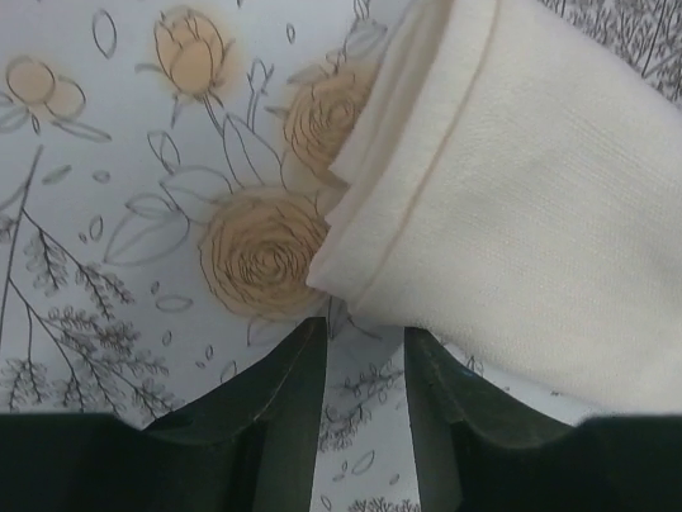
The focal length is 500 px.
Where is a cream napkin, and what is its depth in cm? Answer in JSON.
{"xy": [536, 212], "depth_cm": 13.2}
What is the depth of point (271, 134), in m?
0.13
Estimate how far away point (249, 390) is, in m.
0.09
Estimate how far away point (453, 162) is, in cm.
12.1
